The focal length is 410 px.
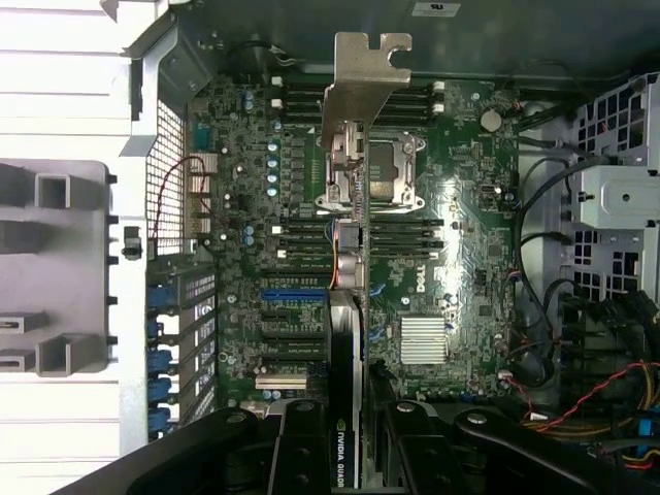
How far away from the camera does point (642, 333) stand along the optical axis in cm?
30.9

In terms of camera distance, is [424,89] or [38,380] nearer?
[424,89]

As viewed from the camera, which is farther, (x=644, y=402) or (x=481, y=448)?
(x=644, y=402)

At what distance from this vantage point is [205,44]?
0.298 metres

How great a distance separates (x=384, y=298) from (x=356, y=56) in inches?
11.09

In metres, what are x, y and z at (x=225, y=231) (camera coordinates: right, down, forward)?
(-0.097, -0.019, 0.379)

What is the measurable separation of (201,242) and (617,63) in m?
0.401

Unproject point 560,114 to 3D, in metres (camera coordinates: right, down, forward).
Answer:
(0.230, -0.137, 0.400)

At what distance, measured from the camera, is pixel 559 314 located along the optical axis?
38.7 centimetres

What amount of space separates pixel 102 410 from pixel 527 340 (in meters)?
0.428

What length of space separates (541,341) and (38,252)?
1.617 ft

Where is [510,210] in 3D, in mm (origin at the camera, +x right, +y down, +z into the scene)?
(174, -40, 388)

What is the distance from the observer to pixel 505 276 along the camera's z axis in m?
0.390

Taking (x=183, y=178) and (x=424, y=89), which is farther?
(x=424, y=89)

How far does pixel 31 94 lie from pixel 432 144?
1.283 ft

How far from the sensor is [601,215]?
309 millimetres

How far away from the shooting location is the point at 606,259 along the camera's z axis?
1.159 ft

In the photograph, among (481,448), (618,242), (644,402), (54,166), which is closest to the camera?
(481,448)

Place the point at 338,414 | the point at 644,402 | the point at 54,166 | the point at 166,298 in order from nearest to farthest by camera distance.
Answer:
the point at 338,414 → the point at 166,298 → the point at 644,402 → the point at 54,166

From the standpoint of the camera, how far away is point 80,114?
39.3 centimetres

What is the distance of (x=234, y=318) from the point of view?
0.385 metres

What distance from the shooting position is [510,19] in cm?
28.3

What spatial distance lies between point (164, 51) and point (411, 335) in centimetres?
30.5
